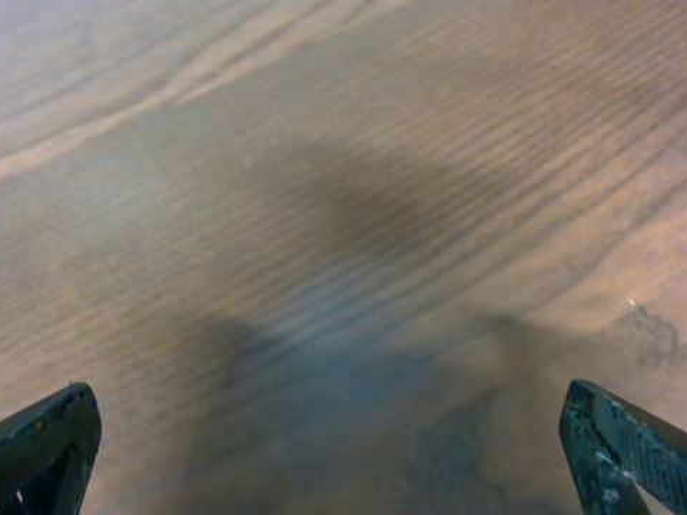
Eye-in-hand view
**Find the real distance, not the image one, between the surface at <390, 128> and the surface at <644, 272>. Answer in inches. Leave out the unit.**
4.2

**What's the depth of the surface at <411, 155> in this frame? Answer in inches. Leave out the unit.**
7.5

**Distance, the surface at <120, 185> to the surface at <411, 155>? Answer in inches. Leave out the unit.**
5.0

